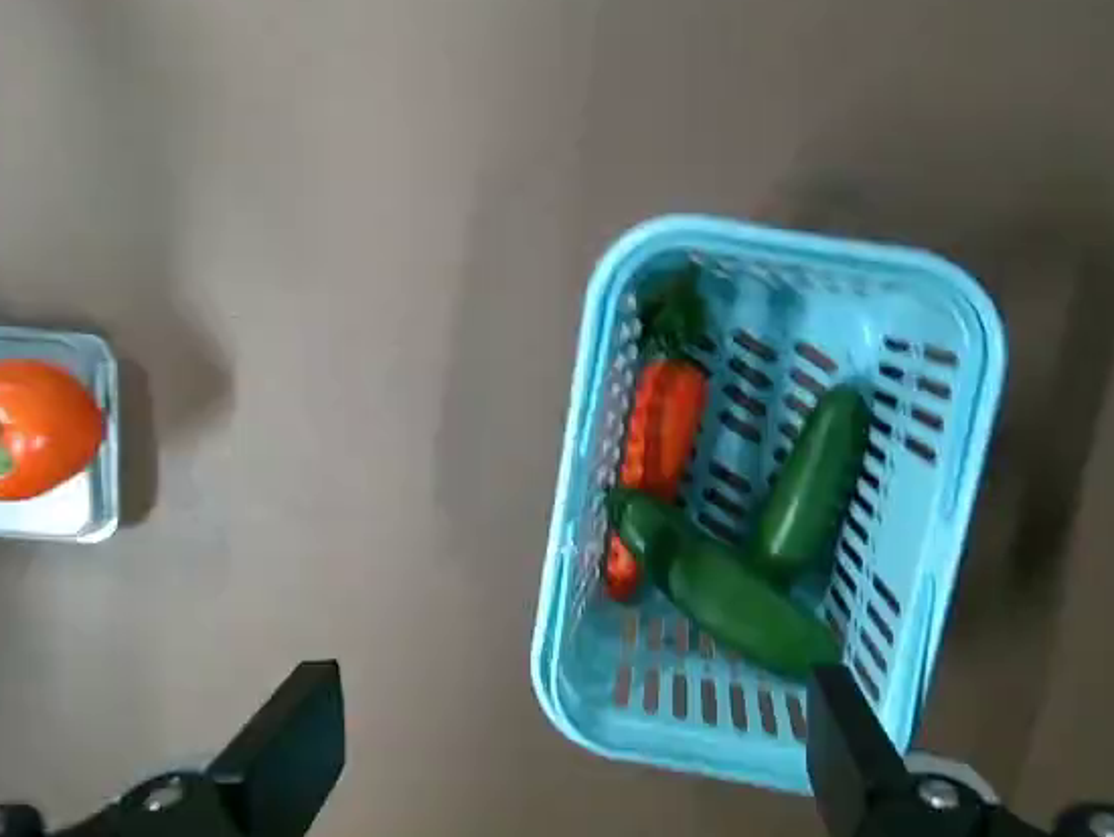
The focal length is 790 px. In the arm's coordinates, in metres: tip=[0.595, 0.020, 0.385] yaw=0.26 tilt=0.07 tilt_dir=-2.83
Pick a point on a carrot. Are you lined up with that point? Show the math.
Carrot: pixel (659, 436)
Where the gripper would land: (647, 416)
Offset right in the image ≈ 0.007 m
Offset up in the image ≈ -0.012 m
Image right, in the arm's axes = (cos(yaw), sin(yaw)) = (cos(0.26), sin(0.26)) = (0.966, 0.257)
Image up, in the arm's axes = (-sin(yaw), cos(yaw)) = (-0.257, 0.966)
Move = offset right · image right + offset up · image up = 0.007 · (0.966, 0.257) + (-0.012) · (-0.257, 0.966) = (0.010, -0.010) m
Goal = tip + move = (0.595, 0.020) + (0.010, -0.010) = (0.605, 0.010) m
Distance to move = √(0.010² + (-0.010)²) = 0.014 m
Lined up (within 0.02 m)? 0.014 < 0.02, so yes
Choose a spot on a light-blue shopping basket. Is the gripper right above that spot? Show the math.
Light-blue shopping basket: pixel (580, 491)
Where the gripper would land: (647, 416)
Offset right in the image ≈ -0.030 m
Offset up in the image ≈ -0.023 m
Image right, in the arm's axes = (cos(yaw), sin(yaw)) = (cos(0.26), sin(0.26)) = (0.966, 0.257)
Image up, in the arm's axes = (-sin(yaw), cos(yaw)) = (-0.257, 0.966)
Move = offset right · image right + offset up · image up = -0.030 · (0.966, 0.257) + (-0.023) · (-0.257, 0.966) = (-0.023, -0.030) m
Goal = tip + move = (0.595, 0.020) + (-0.023, -0.030) = (0.572, -0.010) m
Distance to move = √((-0.023)² + (-0.030)²) = 0.038 m
Lined up (within 0.02 m)? 0.038 ≥ 0.02, so no
